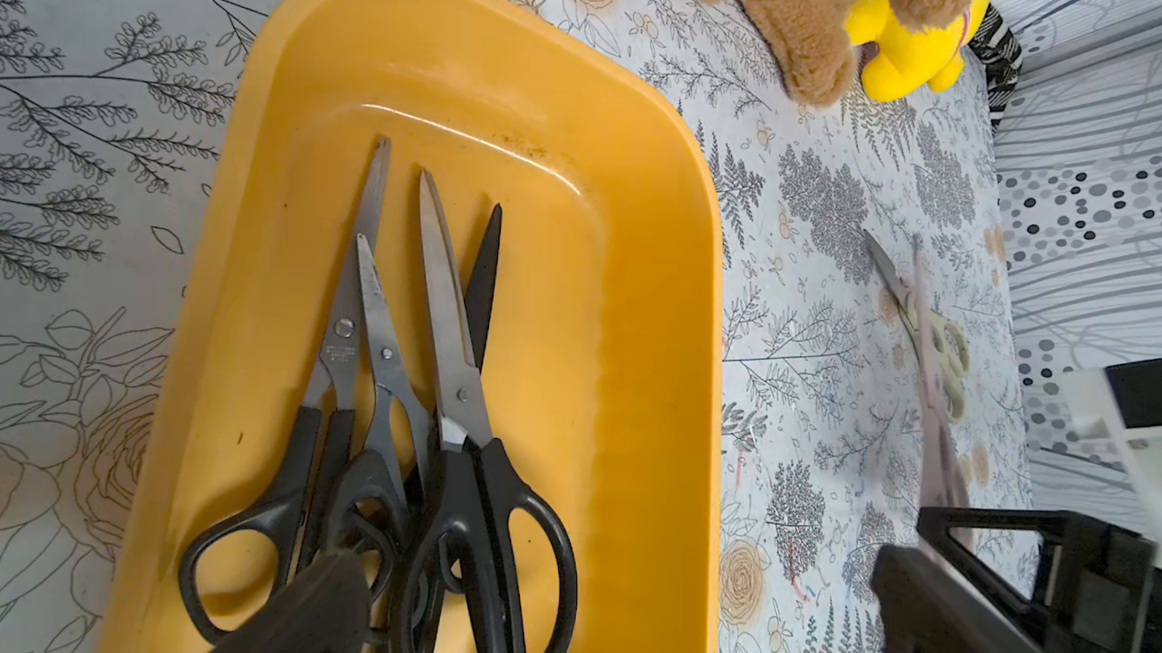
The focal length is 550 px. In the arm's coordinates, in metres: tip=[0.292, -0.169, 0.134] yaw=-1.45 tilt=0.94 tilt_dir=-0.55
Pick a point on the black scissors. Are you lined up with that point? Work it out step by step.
Black scissors: at (477, 491)
Going straight down, the gripper lands at: (396, 493)
Offset right in the image ≈ 0.026 m
Offset up in the image ≈ -0.001 m
Image right, in the arm's axes = (cos(yaw), sin(yaw)) = (cos(-1.45), sin(-1.45)) = (0.121, -0.993)
Image up, in the arm's axes = (-sin(yaw), cos(yaw)) = (0.993, 0.121)
Move = offset right × image right + offset up × image up = 0.026 × (0.121, -0.993) + (-0.001) × (0.993, 0.121) = (0.002, -0.026) m
Goal = tip + move = (0.292, -0.169) + (0.002, -0.026) = (0.294, -0.195) m
Length of the move = √(0.002² + (-0.026)²) = 0.026 m
Lined up (within 0.02 m)? 0.026 ≥ 0.02, so no
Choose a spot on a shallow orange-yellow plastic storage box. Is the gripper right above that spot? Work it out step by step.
Shallow orange-yellow plastic storage box: at (390, 50)
Going straight down, the gripper lands at: (396, 493)
Offset right in the image ≈ -0.016 m
Offset up in the image ≈ 0.133 m
Image right, in the arm's axes = (cos(yaw), sin(yaw)) = (cos(-1.45), sin(-1.45)) = (0.121, -0.993)
Image up, in the arm's axes = (-sin(yaw), cos(yaw)) = (0.993, 0.121)
Move = offset right × image right + offset up × image up = -0.016 × (0.121, -0.993) + 0.133 × (0.993, 0.121) = (0.130, 0.032) m
Goal = tip + move = (0.292, -0.169) + (0.130, 0.032) = (0.422, -0.137) m
Length of the move = √(0.130² + 0.032²) = 0.134 m
Lined up (within 0.02 m)? 0.134 ≥ 0.02, so no
